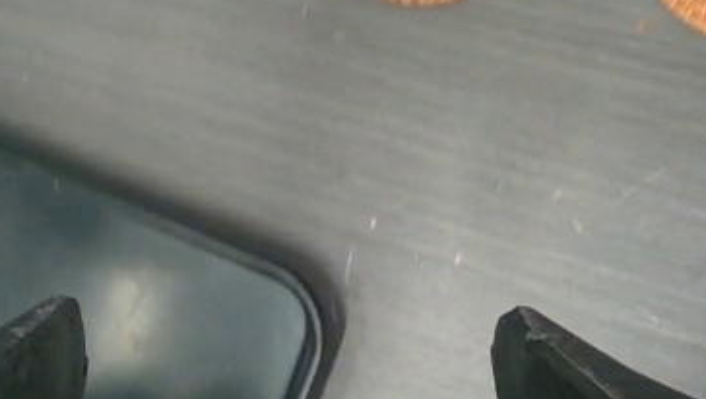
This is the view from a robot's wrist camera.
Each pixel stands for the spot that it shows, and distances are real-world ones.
**Distance of the spot at (288, 398) relative to the spot at (173, 212)?**
11.4 cm

**Depth reading at the spot at (173, 212)?**
43.8 cm

**Depth to the spot at (288, 398), please.**
42.8 cm

